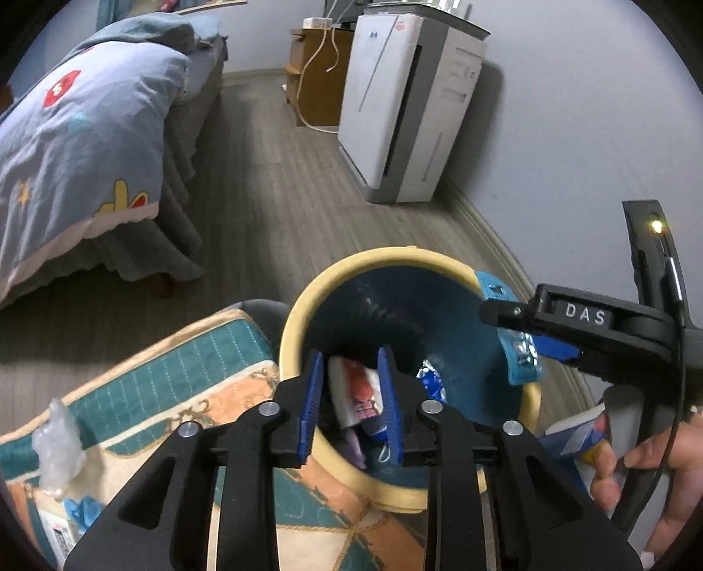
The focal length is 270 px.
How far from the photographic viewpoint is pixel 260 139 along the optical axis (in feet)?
3.151

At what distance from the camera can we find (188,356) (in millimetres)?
213

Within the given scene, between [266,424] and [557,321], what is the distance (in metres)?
0.127

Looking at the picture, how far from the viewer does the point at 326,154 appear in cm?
93.6

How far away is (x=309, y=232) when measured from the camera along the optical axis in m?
0.669

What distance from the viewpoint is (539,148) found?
0.461 meters

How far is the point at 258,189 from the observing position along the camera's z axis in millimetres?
748

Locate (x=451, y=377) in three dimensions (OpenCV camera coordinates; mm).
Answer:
(147, 128, 364)

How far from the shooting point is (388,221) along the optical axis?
2.444ft

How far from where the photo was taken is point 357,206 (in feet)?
2.506

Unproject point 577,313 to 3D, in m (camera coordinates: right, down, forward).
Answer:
(0.105, 0.011, 0.094)

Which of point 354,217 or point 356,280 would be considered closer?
point 356,280

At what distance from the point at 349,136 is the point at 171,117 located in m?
0.591

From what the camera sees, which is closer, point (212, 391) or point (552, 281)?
point (212, 391)

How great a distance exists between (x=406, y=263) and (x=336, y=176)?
66.0 cm

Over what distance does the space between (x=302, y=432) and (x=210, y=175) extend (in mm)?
942

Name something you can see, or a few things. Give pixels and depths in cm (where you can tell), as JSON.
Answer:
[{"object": "clear plastic wad", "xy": [57, 443]}, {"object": "wooden cabinet", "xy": [311, 74], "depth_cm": 86.9}, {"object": "patterned rug", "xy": [175, 359], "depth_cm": 20.8}, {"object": "bed", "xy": [78, 153]}, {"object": "white air purifier", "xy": [408, 110], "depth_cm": 54.8}]

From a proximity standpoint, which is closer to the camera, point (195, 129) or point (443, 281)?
point (443, 281)
